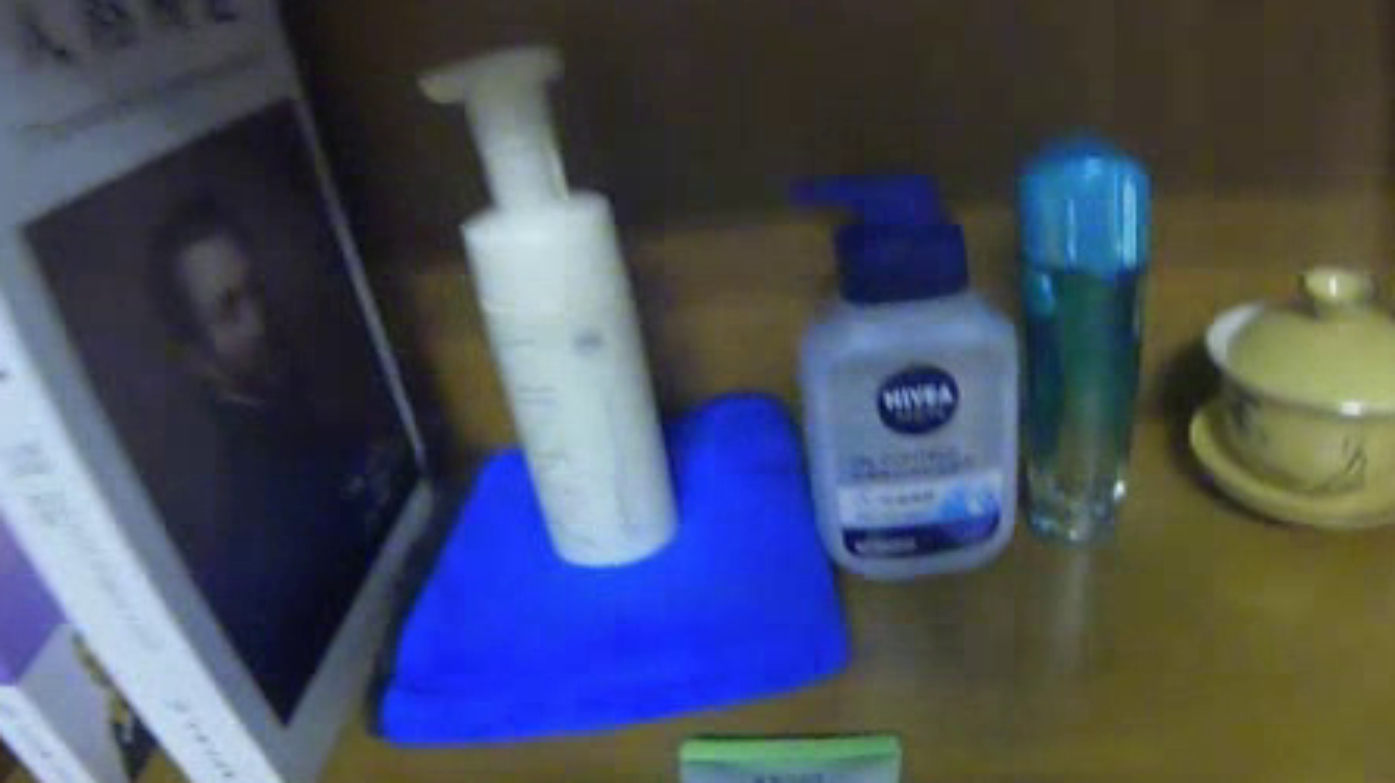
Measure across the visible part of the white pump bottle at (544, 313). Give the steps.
Physical span ≈ 4.5 cm
Opposite edges: (481, 331), (632, 290)
Span in pixels = sqrt((632 - 481)^2 + (331 - 290)^2) = 156 px
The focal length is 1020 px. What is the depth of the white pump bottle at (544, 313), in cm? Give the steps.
Distance from the camera = focal length * physical span / span in pixels = 1020 * 4.5 / 156 = 29.4 cm
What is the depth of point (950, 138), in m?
0.324
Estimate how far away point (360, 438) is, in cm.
33.0
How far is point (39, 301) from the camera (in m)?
0.189
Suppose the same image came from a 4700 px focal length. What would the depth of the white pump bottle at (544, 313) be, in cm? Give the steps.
Distance from the camera = focal length * physical span / span in pixels = 4700 * 4.5 / 156 = 135.6 cm
